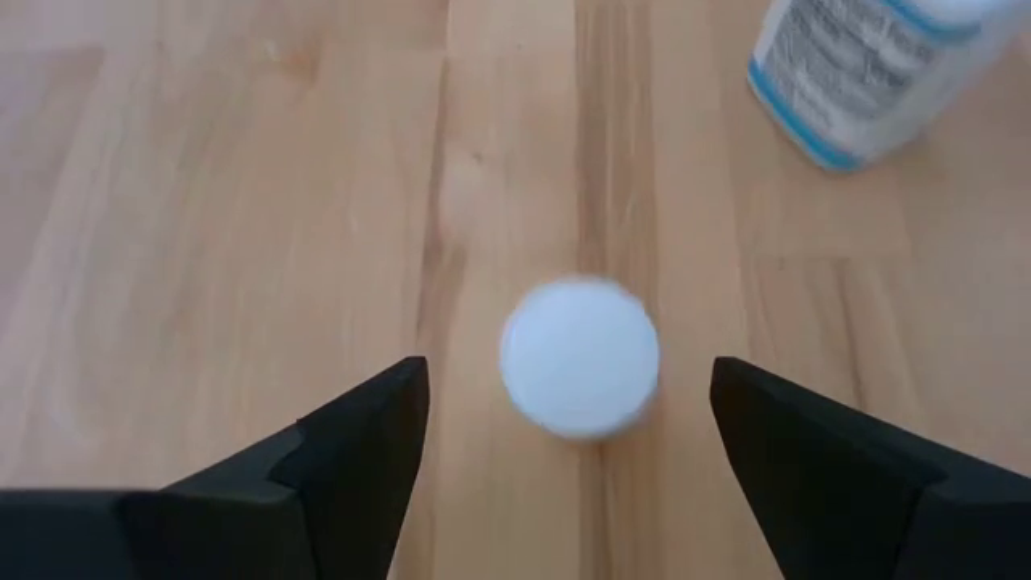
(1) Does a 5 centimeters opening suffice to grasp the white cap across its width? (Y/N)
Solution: Y
